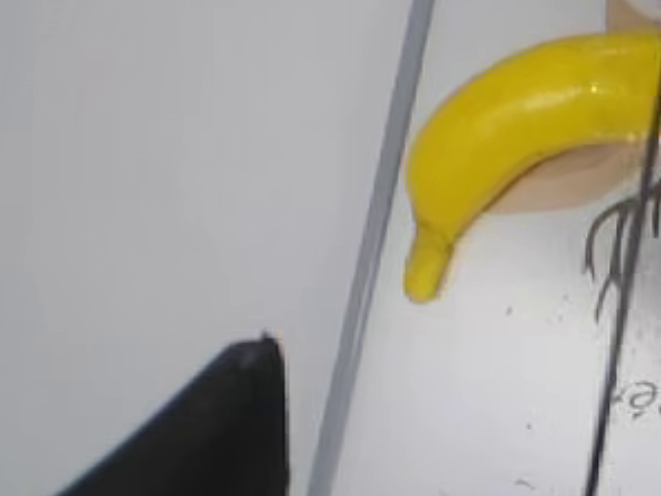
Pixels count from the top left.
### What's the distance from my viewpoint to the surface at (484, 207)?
About 340 mm

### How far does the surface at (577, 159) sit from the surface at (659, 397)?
About 78 mm

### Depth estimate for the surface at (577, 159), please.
About 341 mm

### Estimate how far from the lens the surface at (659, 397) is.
About 332 mm

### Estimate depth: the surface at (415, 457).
About 362 mm

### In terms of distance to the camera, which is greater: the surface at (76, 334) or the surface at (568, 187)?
The surface at (76, 334)

